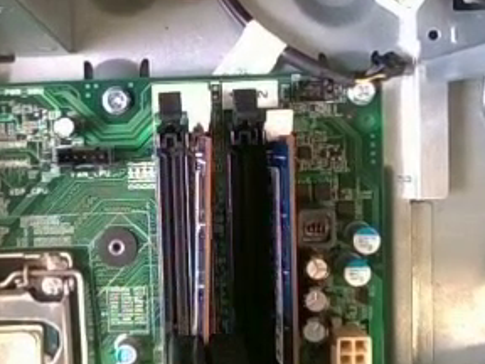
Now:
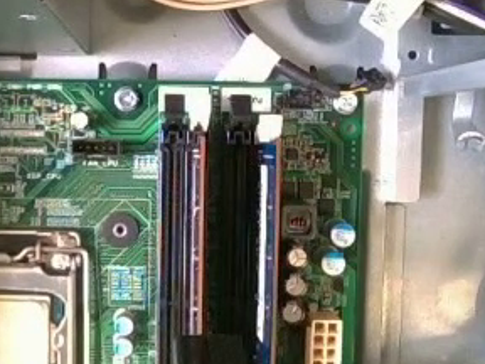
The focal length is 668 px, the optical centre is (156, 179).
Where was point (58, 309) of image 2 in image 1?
[51, 338]
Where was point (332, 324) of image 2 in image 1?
[360, 341]
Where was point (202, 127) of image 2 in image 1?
[203, 127]
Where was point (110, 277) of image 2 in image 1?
[108, 300]
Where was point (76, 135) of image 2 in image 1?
[62, 144]
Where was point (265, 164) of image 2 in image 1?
[276, 165]
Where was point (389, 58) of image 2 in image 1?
[408, 39]
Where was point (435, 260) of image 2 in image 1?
[468, 262]
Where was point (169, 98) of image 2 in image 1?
[163, 97]
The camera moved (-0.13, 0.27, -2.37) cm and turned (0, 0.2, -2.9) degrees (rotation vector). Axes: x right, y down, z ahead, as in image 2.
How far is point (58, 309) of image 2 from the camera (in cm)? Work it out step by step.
Same point in image 1: (51, 338)
Lens distortion: small
Without the rotation = (51, 338) rotated by (0, -0.2, 2.9) degrees = (41, 333)
Parallax in y = 333 - 309 = 24 px
Pixels from centre = 333 - 179 = 154 px
Depth = (focal length * move down - pixels from centre * move ahead) / parallax = (668 * 0.27 - 154 * (-2.37)) / 24 = (180.36 - (-364.98)) / 24 = 545.34 / 24 = 22.7 cm
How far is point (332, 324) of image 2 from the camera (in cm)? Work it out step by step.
Same point in image 1: (360, 341)
Lens distortion: small
Without the rotation = (360, 341) rotated by (0, -0.2, 2.9) degrees = (349, 351)
Parallax in y = 351 - 324 = 27 px
Pixels from centre = 351 - 179 = 172 px
Depth = (focal length * move down - pixels from centre * move ahead) / parallax = (668 * 0.27 - 172 * (-2.37)) / 27 = (180.36 - (-407.64)) / 27 = 588 / 27 = 21.8 cm
